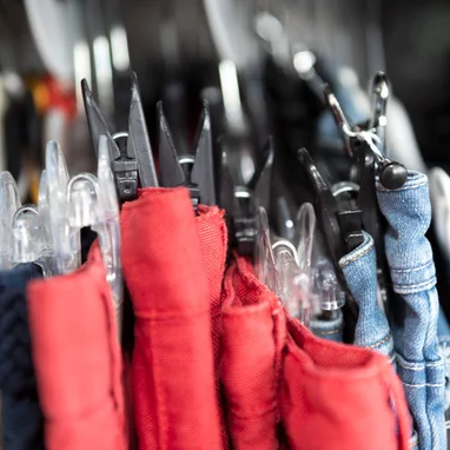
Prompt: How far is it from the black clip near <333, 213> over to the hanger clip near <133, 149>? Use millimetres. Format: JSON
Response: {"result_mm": 90}

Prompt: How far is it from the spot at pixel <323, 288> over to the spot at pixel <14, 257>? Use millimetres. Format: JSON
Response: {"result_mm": 129}

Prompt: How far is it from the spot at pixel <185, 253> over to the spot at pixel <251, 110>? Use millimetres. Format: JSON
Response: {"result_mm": 241}

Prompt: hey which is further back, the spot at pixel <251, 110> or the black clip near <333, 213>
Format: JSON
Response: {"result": "spot at pixel <251, 110>"}

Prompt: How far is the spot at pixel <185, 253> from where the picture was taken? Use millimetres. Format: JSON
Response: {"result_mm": 305}

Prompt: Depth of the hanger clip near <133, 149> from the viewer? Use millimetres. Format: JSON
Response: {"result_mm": 358}

